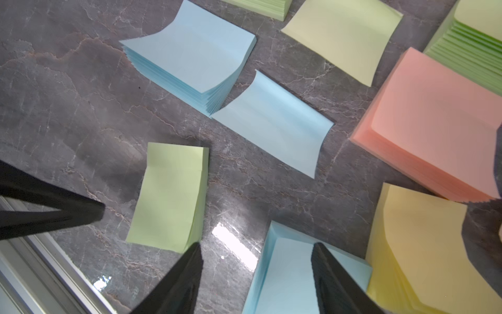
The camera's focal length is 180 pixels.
The real-world length of the blue page near (267, 116) comes to approximately 82 millimeters.
Edge to edge, the green page near (166, 225) spans 57 millimeters.
The distance of the green page near (166, 225) from the blue page near (267, 116) is about 120 millimeters.
